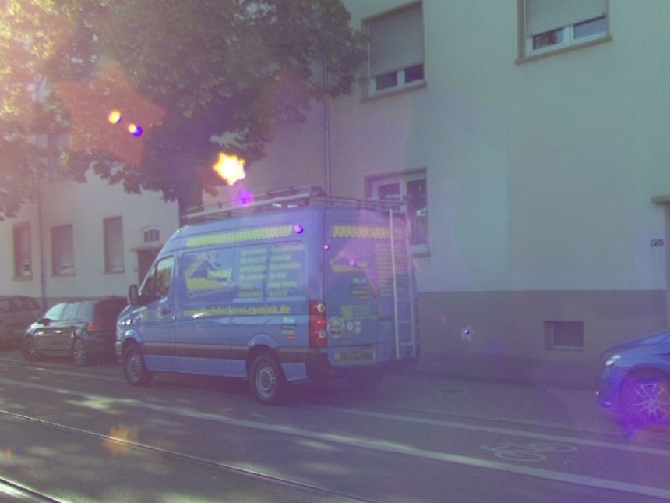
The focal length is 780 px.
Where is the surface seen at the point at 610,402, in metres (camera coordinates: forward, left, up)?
(8.11, -2.98, -1.58)

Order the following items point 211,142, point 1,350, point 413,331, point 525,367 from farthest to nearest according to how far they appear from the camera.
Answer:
point 1,350 → point 211,142 → point 525,367 → point 413,331

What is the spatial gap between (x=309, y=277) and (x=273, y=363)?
53.5 inches

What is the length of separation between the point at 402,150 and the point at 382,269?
5519 millimetres

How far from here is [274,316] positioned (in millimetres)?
10254

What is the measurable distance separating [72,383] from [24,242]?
18034 mm

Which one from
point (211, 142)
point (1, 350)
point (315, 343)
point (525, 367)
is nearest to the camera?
point (315, 343)

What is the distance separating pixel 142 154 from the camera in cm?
1551

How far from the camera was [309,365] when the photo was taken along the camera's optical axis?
31.9 ft

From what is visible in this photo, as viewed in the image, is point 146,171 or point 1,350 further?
point 1,350

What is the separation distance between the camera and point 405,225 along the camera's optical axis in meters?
10.8

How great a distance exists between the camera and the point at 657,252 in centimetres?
1137

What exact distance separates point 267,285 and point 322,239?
45.6 inches

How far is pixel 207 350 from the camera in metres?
11.3

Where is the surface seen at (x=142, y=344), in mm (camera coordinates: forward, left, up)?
(12701, 3045, -1447)

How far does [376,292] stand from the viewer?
10158mm

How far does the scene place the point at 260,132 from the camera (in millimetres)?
15516

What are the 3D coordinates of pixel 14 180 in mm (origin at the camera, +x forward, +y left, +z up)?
(26633, 10378, 2205)

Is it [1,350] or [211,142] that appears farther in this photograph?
[1,350]

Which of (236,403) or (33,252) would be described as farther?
(33,252)

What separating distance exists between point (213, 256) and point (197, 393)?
1996mm

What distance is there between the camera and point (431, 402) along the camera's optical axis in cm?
1012

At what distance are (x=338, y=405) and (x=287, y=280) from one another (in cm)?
174
